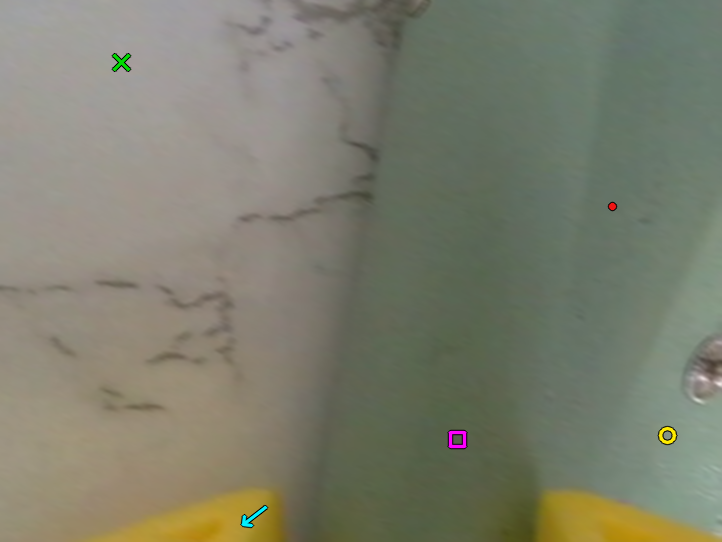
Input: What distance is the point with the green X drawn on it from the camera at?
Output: 7.7 centimetres.
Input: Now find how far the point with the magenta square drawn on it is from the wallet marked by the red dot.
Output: 3.1 centimetres.
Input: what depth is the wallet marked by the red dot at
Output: 8.6 centimetres.
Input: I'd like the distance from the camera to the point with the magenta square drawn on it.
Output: 8.7 centimetres.
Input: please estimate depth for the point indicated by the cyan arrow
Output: 8.0 centimetres.
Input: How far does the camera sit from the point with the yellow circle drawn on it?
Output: 10.3 centimetres.
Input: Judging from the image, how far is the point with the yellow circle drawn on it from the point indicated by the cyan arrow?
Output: 5.8 centimetres.
